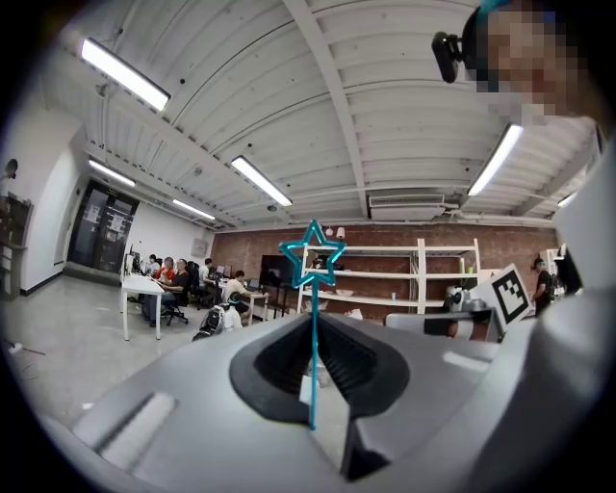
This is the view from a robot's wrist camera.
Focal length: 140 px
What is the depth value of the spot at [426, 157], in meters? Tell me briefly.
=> Looks like 1.47 metres.
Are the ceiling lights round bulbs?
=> No, they're long strips.
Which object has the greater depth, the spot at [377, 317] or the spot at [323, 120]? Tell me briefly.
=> I'd go with the spot at [377, 317].
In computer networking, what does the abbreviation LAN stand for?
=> Local area network
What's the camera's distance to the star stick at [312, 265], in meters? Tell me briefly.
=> Around 2.82 metres.
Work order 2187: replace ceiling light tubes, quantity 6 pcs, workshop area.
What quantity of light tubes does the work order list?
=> 6 pcs
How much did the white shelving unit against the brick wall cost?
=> The photo can't tell us what the shelving unit cost.
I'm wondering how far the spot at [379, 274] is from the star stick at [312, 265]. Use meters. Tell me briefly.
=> Estimated: 1.26 metres.
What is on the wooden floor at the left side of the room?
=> The floor isn't wooden; it's smooth grey, like concrete.
